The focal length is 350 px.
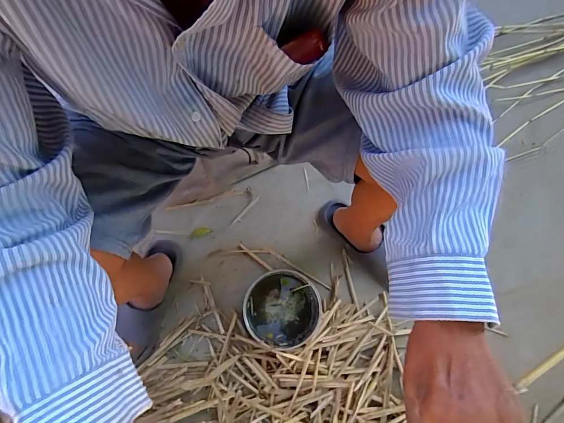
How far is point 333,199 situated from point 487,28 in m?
0.582

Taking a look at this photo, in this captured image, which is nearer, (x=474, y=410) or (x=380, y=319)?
(x=474, y=410)

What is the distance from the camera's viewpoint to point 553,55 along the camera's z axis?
1.087 metres

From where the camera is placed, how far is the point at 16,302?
273 millimetres

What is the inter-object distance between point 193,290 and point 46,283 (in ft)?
1.745

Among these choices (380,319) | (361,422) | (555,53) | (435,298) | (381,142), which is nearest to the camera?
(435,298)

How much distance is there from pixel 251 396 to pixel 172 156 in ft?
1.705

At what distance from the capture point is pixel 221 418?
0.713 m

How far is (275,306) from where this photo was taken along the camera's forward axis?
2.612ft

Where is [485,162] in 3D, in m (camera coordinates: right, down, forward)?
(0.189, -0.046, 0.327)

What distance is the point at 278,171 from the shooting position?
91.7 cm

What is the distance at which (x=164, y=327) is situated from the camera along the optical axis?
77.4 centimetres

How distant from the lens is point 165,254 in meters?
0.810

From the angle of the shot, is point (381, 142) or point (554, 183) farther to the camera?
point (554, 183)

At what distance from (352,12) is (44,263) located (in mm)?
342

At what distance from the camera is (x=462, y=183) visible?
0.326m

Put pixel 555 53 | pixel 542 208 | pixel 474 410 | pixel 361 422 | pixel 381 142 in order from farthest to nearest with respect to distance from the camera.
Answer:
1. pixel 542 208
2. pixel 555 53
3. pixel 361 422
4. pixel 381 142
5. pixel 474 410

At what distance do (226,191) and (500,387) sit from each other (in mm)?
714

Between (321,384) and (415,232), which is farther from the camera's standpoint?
(321,384)

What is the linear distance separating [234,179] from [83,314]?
0.606 m

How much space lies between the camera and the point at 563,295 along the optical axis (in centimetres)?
107.3

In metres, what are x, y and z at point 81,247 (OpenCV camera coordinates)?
(-0.184, 0.033, 0.321)

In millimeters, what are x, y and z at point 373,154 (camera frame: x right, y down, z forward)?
(99, -61, 379)
